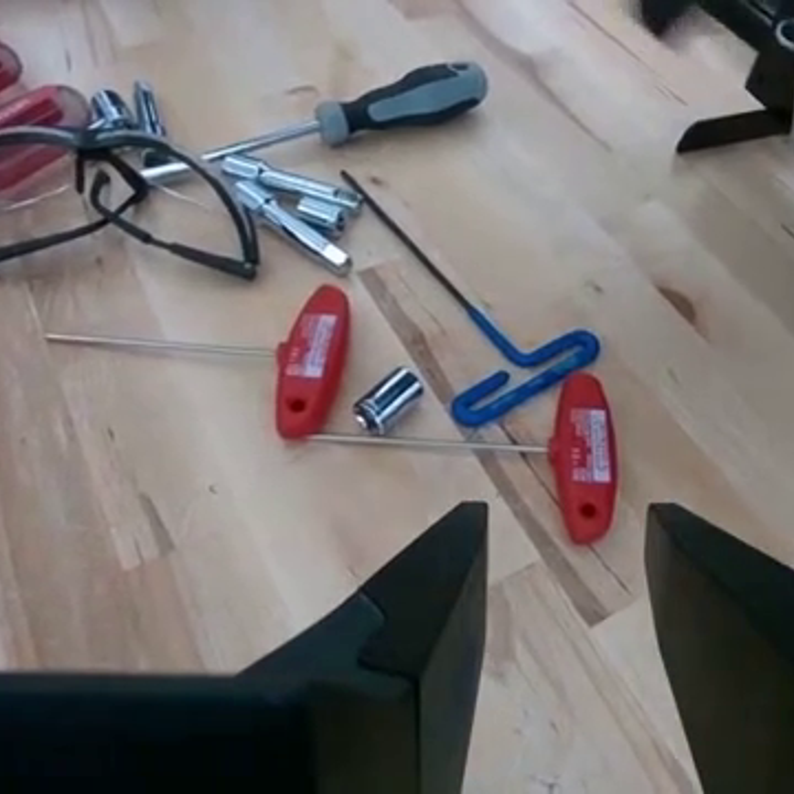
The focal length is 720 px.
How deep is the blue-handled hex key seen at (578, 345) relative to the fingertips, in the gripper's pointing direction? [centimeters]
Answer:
~22.2 centimeters
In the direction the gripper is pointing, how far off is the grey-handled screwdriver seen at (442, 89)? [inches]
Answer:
~13.4 inches
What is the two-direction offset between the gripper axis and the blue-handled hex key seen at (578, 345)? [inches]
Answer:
Right: 1.0 inches, down: 1.4 inches
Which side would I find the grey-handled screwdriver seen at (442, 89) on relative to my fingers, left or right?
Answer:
Left
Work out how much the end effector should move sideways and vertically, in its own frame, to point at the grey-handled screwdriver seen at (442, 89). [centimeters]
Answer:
Left: 4.5 centimeters, up: 8.0 centimeters
